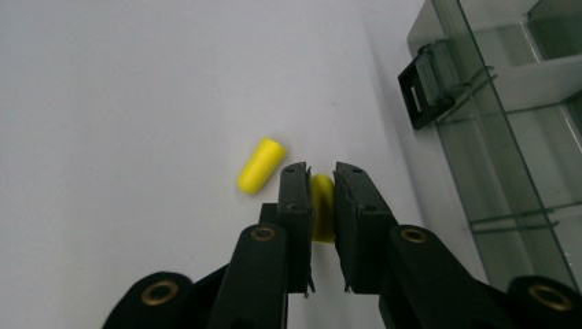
Give the depth of the surface at (x=494, y=151) relative to the camera. Give it in cm. Leave out the unit. -> 9.8
Q: distance between the surface at (x=420, y=196) and the white table at pixel (x=137, y=103), in cm? Leave out the unit. -> 13.9
Does the white table at pixel (x=137, y=103) fall at a range of less than 10 cm from the camera? Reply YES or NO. -> NO
Along the viewing direction, how far away is the surface at (x=162, y=77), in cm? Leave out the unit. -> 14.9
Distance of the surface at (x=413, y=33) from the lens, in cm? Leave out the unit. -> 14.3
